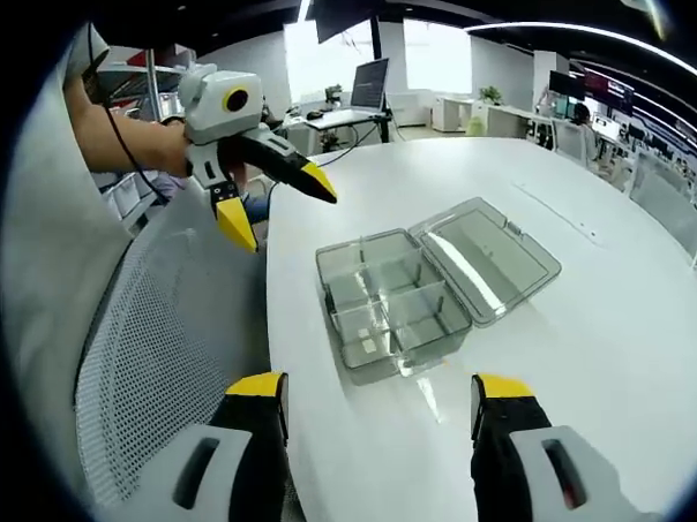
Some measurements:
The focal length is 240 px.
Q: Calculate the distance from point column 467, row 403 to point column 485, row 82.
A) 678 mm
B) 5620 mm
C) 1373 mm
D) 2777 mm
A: B) 5620 mm
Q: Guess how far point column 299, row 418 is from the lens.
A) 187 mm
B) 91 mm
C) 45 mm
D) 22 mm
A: A) 187 mm
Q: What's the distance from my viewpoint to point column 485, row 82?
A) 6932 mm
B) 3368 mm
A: B) 3368 mm
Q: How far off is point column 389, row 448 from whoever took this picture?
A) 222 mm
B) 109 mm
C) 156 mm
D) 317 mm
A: C) 156 mm
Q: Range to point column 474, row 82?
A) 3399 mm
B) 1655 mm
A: A) 3399 mm
